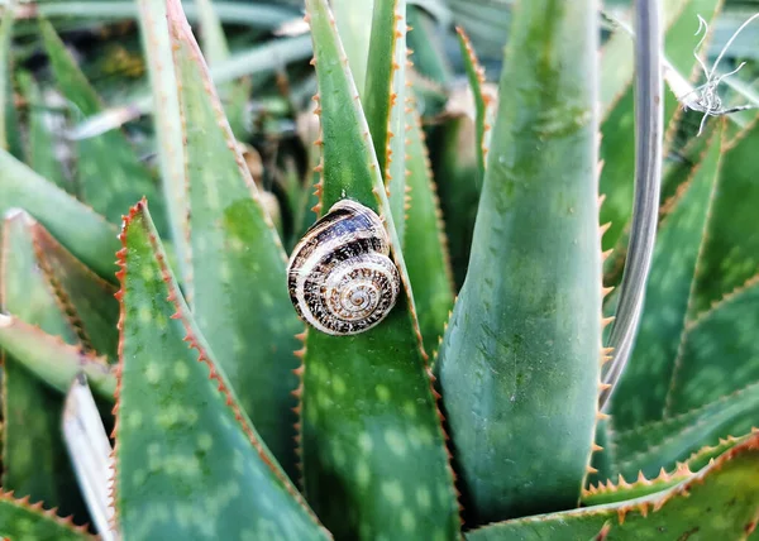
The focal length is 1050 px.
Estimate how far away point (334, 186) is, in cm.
21.8
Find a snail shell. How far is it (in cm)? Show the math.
Pixel: (343, 272)
Edges: (335, 334), (352, 201)
Size in the image = sqrt((352 - 335)**2 + (334 - 201)**2) = 134 px
Real size ~ 2.9 cm
Depth = focal length * real size / size in the image = 1050 * 2.9 / 134 = 22.7 cm
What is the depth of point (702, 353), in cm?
29.4
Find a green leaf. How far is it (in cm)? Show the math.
Pixel: (667, 298)
Edges: (629, 427), (715, 132)
Size in the image = sqrt((715 - 629)**2 + (427 - 132)**2) = 307 px
Real size ~ 8.3 cm
Depth = focal length * real size / size in the image = 1050 * 8.3 / 307 = 28.4 cm
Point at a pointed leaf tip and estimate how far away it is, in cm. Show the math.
Pixel: (191, 429)
Edges: (125, 219), (229, 537)
Size in the image = sqrt((229 - 125)**2 + (537 - 219)**2) = 335 px
Real size ~ 7.0 cm
Depth = focal length * real size / size in the image = 1050 * 7.0 / 335 = 21.9 cm
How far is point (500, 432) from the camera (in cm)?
21.5
